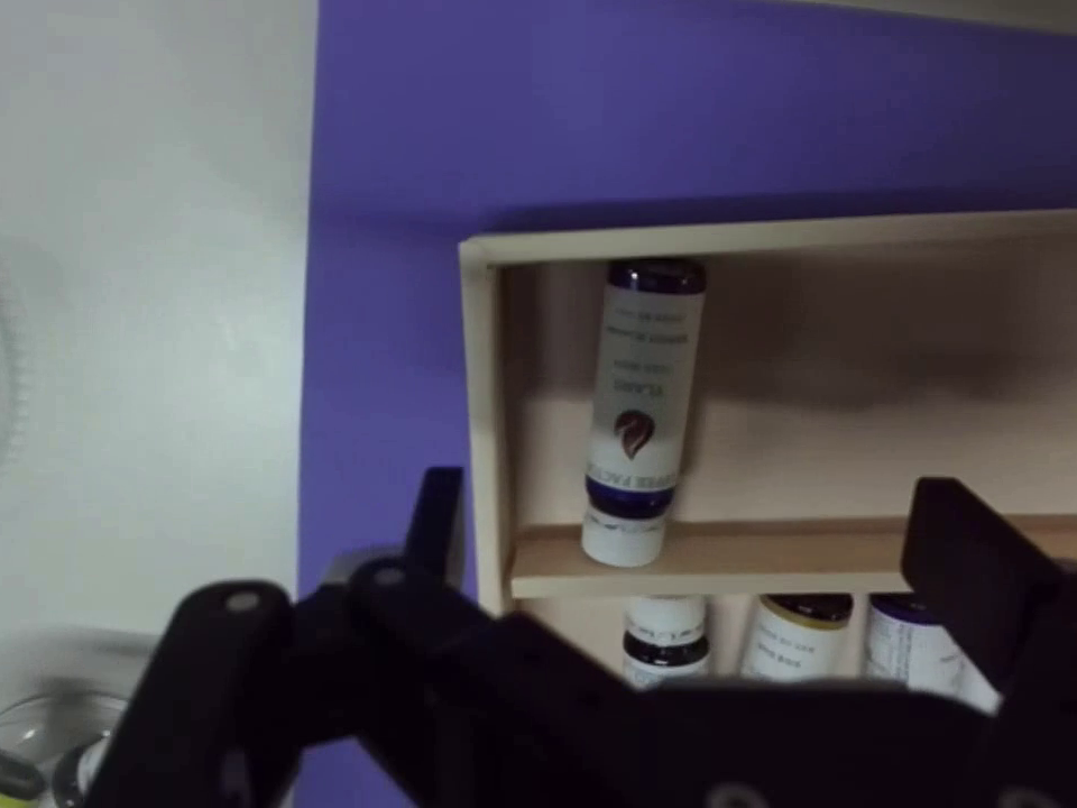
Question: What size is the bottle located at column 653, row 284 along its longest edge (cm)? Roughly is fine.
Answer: 8 cm.

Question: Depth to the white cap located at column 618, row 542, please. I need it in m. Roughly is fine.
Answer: 0.21 m.

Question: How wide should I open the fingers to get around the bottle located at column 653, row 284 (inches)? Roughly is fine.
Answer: 1 in.

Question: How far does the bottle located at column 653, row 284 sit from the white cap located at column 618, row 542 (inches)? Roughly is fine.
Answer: 3 in.

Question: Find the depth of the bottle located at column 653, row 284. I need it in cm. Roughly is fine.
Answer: 19 cm.

